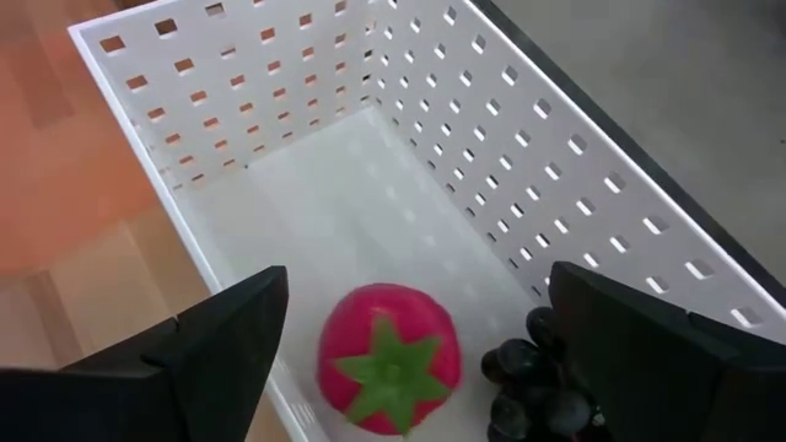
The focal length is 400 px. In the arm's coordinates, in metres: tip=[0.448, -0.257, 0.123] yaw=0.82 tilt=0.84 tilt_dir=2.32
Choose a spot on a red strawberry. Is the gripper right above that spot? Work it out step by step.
Red strawberry: at (389, 357)
Spot straight below the gripper: (411, 321)
Offset right in the image: about -0.008 m
Offset up in the image: about -0.013 m
Image right, in the arm's axes = (cos(yaw), sin(yaw)) = (cos(0.82), sin(0.82)) = (0.682, 0.731)
Image up, in the arm's axes = (-sin(yaw), cos(yaw)) = (-0.731, 0.682)
Move = offset right * image right + offset up * image up = -0.008 * (0.682, 0.731) + (-0.013) * (-0.731, 0.682) = (0.004, -0.015) m
Goal = tip + move = (0.448, -0.257) + (0.004, -0.015) = (0.452, -0.272) m
Length of the move = sqrt(0.004^2 + (-0.015)^2) = 0.016 m
Lined up (within 0.02 m)? 0.016 < 0.02, so yes
